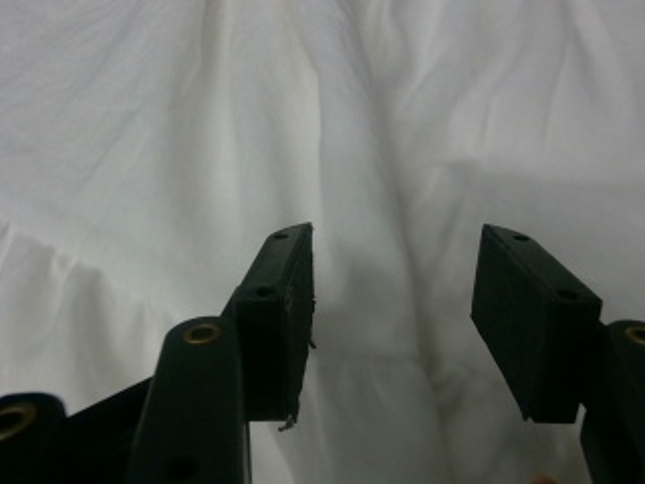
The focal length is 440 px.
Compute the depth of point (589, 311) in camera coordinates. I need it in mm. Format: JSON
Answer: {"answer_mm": 68}
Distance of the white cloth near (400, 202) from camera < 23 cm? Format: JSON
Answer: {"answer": true}
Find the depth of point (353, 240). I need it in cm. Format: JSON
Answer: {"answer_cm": 15.2}
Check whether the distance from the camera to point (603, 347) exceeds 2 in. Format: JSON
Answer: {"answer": true}
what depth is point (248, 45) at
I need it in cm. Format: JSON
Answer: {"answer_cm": 23.3}
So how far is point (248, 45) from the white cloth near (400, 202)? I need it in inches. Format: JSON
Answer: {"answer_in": 5.1}
